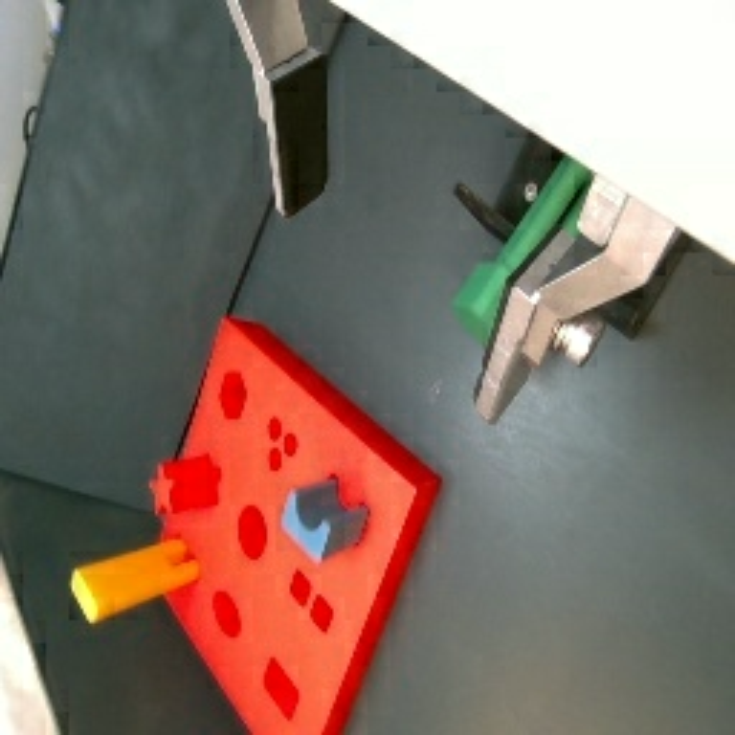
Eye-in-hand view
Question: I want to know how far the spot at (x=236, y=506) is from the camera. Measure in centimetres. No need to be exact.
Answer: 42 cm.

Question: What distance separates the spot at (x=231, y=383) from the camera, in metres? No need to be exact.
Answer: 0.44 m.

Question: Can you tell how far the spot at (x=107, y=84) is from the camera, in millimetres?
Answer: 405 mm.

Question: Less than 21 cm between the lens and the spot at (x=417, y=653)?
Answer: No.

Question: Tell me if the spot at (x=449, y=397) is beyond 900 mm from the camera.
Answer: No.

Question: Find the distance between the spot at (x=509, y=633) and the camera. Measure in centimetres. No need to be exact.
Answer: 33 cm.

